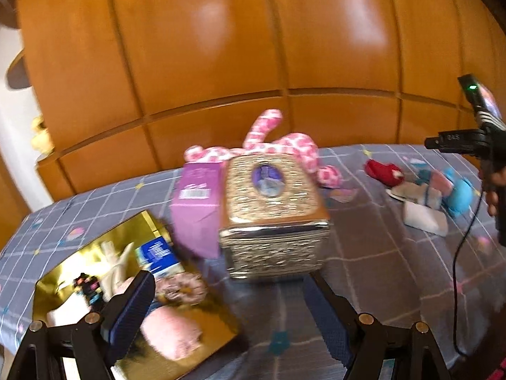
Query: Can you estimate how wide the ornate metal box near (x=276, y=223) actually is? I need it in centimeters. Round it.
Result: 11 cm
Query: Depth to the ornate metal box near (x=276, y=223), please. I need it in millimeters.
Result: 209 mm
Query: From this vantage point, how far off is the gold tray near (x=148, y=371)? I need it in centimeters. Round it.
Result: 19 cm
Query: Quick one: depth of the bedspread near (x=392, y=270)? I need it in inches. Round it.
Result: 9 in
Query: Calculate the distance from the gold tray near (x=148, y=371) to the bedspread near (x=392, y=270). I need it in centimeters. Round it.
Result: 34 cm
